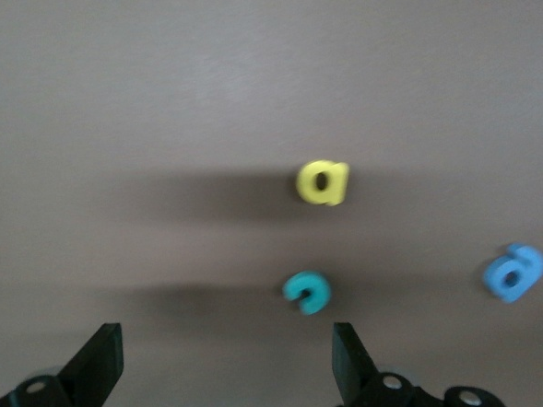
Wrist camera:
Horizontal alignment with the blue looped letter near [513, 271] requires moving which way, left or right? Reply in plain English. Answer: For alignment with the blue looped letter near [513, 271], the direction of travel is right.
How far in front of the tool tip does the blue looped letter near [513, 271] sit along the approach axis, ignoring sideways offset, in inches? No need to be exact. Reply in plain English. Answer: Along the gripper's pointing direction, the blue looped letter near [513, 271] lies ahead of the fingertips by 2 inches.
